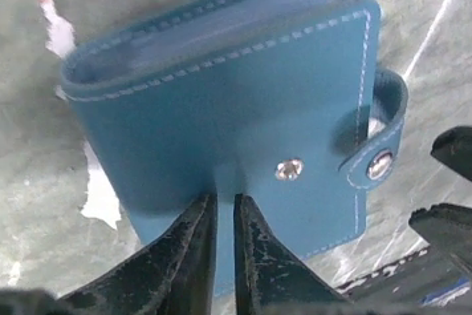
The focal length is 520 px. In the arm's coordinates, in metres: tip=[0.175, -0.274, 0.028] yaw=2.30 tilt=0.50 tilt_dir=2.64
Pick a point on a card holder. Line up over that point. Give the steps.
Card holder: at (244, 91)
Spot straight below the gripper: (215, 157)
Error right in the image ≈ -0.002 m
Error up in the image ≈ 0.042 m
Image right, in the arm's axes = (cos(yaw), sin(yaw)) = (cos(2.30), sin(2.30)) = (-0.666, 0.746)
Image up, in the arm's axes = (-sin(yaw), cos(yaw)) = (-0.746, -0.666)
Move = error right * image right + error up * image up = -0.002 * (-0.666, 0.746) + 0.042 * (-0.746, -0.666) = (-0.030, -0.029) m
Target = tip + move = (0.175, -0.274) + (-0.030, -0.029) = (0.145, -0.303) m
Length of the move = sqrt((-0.030)^2 + (-0.029)^2) = 0.042 m
Lined up to begin with (within 0.02 m)? 0.042 >= 0.02, so no
